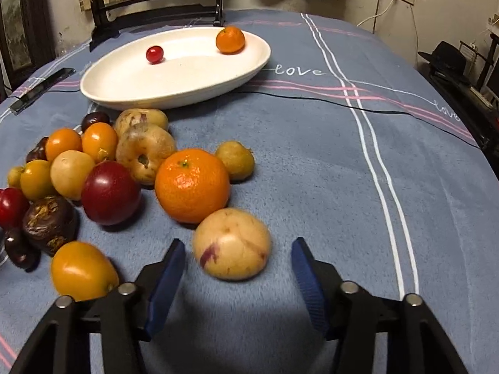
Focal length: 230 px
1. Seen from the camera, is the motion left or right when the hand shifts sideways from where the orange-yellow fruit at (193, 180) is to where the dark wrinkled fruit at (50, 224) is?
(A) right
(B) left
(B) left
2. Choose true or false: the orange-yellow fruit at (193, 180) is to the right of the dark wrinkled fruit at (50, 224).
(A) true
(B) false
(A) true
